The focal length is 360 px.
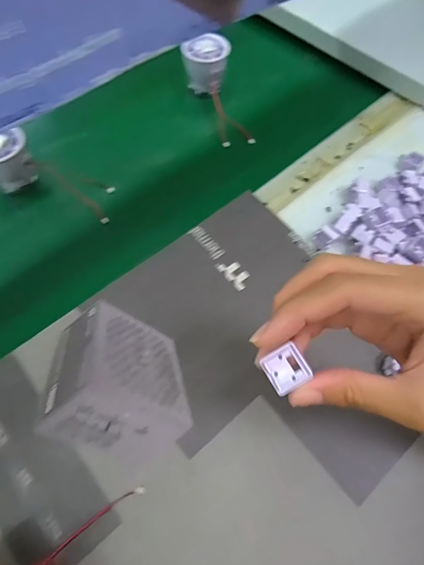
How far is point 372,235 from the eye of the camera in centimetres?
36.5

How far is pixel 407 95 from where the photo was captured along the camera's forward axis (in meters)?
0.48

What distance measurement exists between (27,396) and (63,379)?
0.100 feet

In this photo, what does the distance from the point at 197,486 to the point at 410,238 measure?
306 millimetres

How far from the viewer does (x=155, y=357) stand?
0.32m

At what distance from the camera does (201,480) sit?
0.28 meters

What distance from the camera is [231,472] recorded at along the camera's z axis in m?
0.28

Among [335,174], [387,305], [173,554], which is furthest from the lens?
[335,174]

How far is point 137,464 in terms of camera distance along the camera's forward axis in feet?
0.93

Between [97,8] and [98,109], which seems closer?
[97,8]

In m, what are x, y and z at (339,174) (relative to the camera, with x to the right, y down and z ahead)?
(0.152, -0.129, 0.428)

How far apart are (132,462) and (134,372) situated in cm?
7.1

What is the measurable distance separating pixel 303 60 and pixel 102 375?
0.53 metres

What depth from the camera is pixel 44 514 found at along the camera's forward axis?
0.27m

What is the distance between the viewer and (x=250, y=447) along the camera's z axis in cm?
29.2

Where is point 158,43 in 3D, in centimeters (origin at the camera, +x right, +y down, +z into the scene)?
(-2.3, -10.4, 15.7)

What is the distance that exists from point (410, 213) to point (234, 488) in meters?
0.32

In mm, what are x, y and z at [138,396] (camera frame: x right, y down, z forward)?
(-63, 97, 307)

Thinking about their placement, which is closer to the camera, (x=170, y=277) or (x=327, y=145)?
(x=170, y=277)

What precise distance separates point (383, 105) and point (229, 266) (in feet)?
1.12

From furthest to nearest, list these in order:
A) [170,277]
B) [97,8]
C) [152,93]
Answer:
[152,93] > [170,277] > [97,8]

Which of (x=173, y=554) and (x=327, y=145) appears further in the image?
(x=327, y=145)

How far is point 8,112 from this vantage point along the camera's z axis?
0.13 metres
